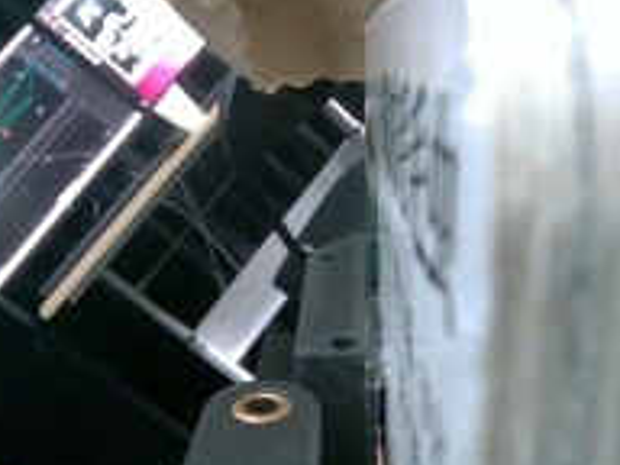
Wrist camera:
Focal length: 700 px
the surface at [324, 127] z distance from camera ... 2.20 metres
the surface at [195, 217] depth estimate ... 2.08 metres
distance the surface at [324, 127] to the surface at [195, 217] ... 0.49 metres
farther from viewpoint the surface at [11, 285] vs the surface at [240, 121] ... the surface at [11, 285]
range to the surface at [46, 11] ... 1.83 metres
lens-to-surface at [150, 327] distance ... 1.92 metres
